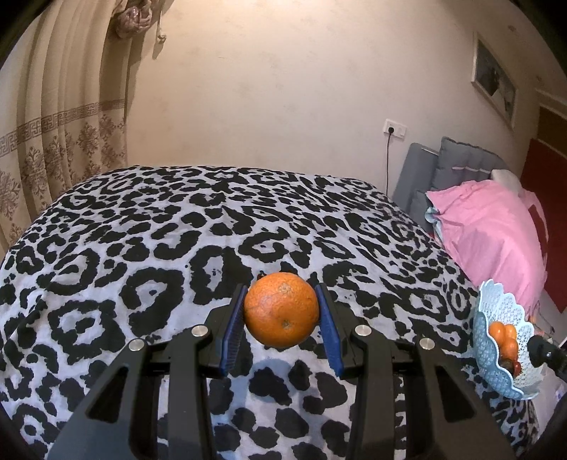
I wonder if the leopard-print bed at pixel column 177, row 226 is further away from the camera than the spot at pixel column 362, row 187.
Nope.
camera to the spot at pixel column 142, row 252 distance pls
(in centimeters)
21.5 centimeters.
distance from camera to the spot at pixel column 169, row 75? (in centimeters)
76.5 centimeters.
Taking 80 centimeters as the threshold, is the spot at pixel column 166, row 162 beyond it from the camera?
Yep.
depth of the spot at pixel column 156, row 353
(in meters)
0.064 meters.
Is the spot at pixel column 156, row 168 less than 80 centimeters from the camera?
Yep.
